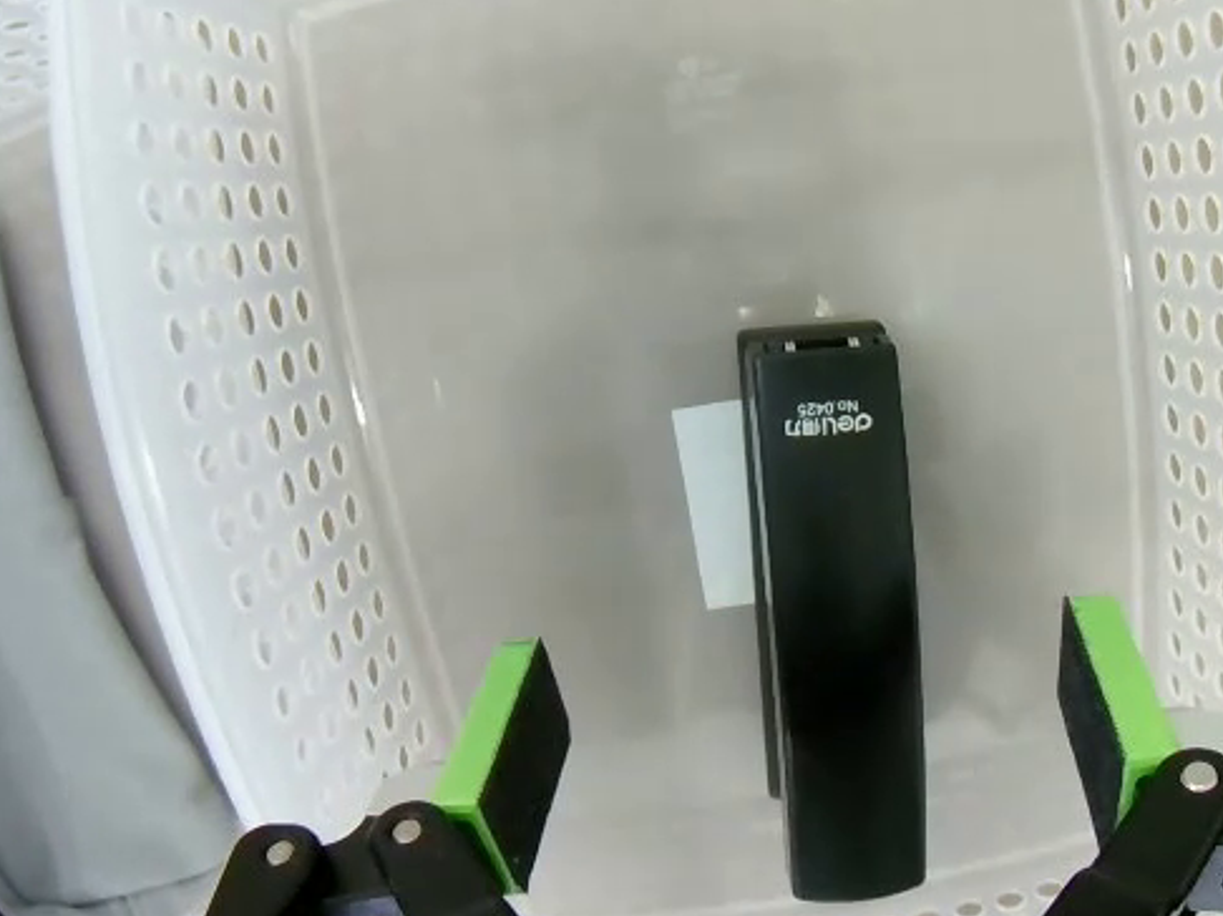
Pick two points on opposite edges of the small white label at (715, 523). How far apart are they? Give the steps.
True size: about 5.0 cm
Opposite edges: (706, 405), (723, 608)
Size in the image = sqrt((723 - 706)^2 + (608 - 405)^2) = 204 px
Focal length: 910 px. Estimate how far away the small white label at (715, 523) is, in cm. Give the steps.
Distance = focal length * true size / size in the image = 910 * 5.0 / 204 = 22.3 cm
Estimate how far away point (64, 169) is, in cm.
12.3
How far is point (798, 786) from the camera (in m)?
0.170
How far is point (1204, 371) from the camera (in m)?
0.177
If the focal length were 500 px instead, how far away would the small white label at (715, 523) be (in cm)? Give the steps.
Distance = focal length * true size / size in the image = 500 * 5.0 / 204 = 12.3 cm
